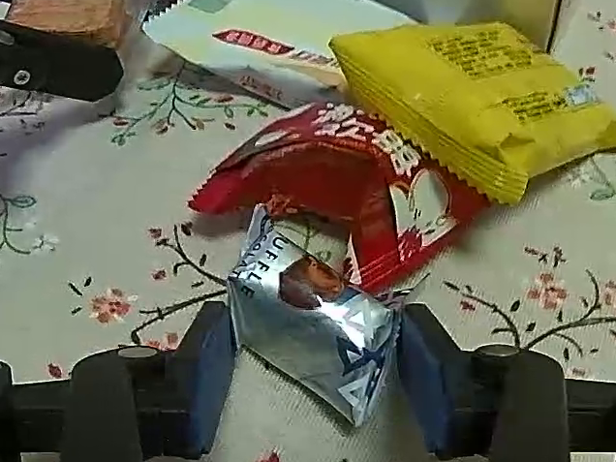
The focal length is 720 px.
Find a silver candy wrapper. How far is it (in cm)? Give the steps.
Pixel: (316, 336)
Edges: (236, 265), (384, 376)
Apparent size = sqrt((384 - 236)^2 + (376 - 265)^2) = 185 px
Physical size ≈ 3.7 cm
Depth = focal length * physical size / apparent size = 720 * 3.7 / 185 = 14.4 cm
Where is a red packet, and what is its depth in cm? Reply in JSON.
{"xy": [354, 186], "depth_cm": 17.3}
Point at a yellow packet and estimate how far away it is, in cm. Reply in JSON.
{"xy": [476, 99], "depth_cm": 17.1}
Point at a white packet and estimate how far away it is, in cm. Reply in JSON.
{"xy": [258, 36], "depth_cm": 23.6}
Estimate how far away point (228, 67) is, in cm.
22.7
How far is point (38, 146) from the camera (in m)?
0.223
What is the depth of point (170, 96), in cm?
23.7
